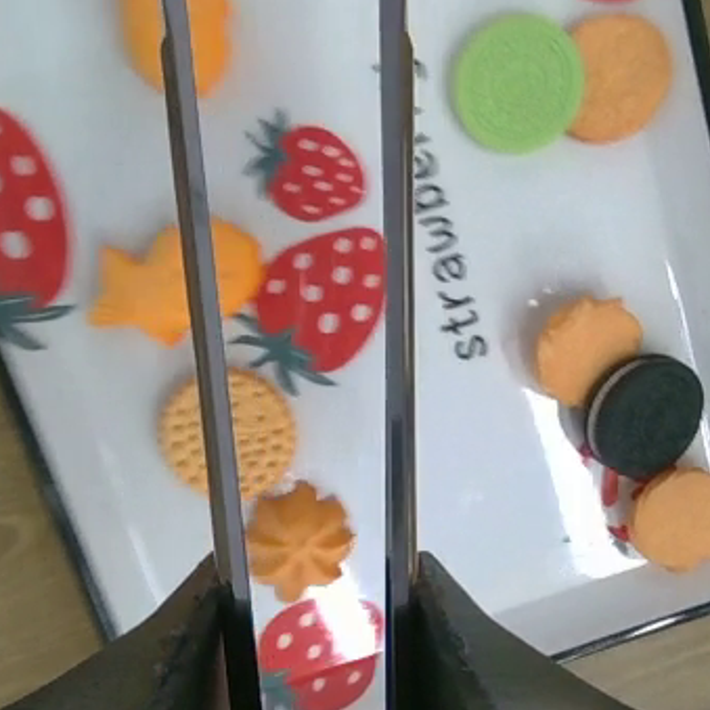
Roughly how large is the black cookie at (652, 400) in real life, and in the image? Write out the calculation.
Actual span ≈ 4.4 cm
Edge pixels: (610, 466), (678, 363)
Apparent span = √((678 − 610)² + (466 − 363)²) = 123 px
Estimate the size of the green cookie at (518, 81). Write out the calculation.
Actual span ≈ 4.5 cm
Edge pixels: (518, 13), (518, 151)
Apparent span = 151 − 13 = 138 px
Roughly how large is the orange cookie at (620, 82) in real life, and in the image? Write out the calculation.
Actual span ≈ 4.1 cm
Edge pixels: (620, 139), (622, 16)
Apparent span = √((622 − 620)² + (139 − 16)²) = 123 px
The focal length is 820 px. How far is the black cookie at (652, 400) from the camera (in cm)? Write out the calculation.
Depth = focal length × actual span ÷ apparent span = 820 × 4.4 ÷ 123 = 29.3 cm
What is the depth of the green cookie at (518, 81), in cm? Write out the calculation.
Depth = focal length × actual span ÷ apparent span = 820 × 4.5 ÷ 138 = 26.7 cm
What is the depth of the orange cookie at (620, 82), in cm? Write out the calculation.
Depth = focal length × actual span ÷ apparent span = 820 × 4.1 ÷ 123 = 27.3 cm
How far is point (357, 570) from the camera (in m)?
0.318
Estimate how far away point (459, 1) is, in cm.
28.1
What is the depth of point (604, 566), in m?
0.326
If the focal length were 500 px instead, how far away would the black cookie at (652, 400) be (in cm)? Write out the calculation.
Depth = focal length × actual span ÷ apparent span = 500 × 4.4 ÷ 123 = 17.9 cm
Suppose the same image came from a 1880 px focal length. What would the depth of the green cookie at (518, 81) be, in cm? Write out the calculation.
Depth = focal length × actual span ÷ apparent span = 1880 × 4.5 ÷ 138 = 61.3 cm
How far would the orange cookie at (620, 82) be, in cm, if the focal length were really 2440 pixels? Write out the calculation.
Depth = focal length × actual span ÷ apparent span = 2440 × 4.1 ÷ 123 = 81.3 cm
